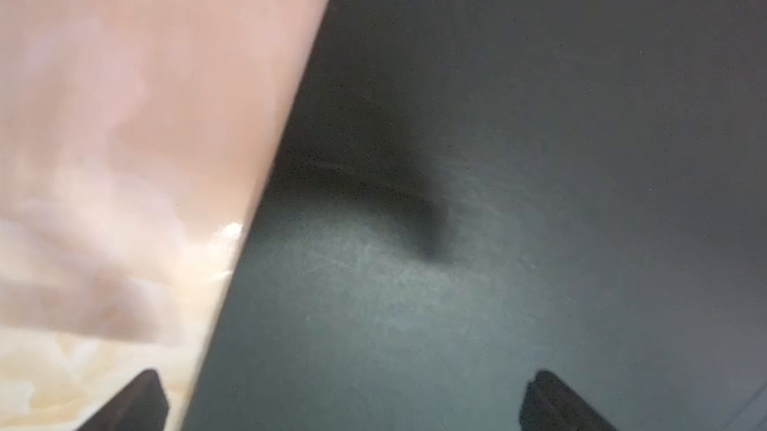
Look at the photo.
1. how far the folder at (x=524, y=63) from gripper fingers
In millimetres, please. Roughly is fine. Digits only.
86
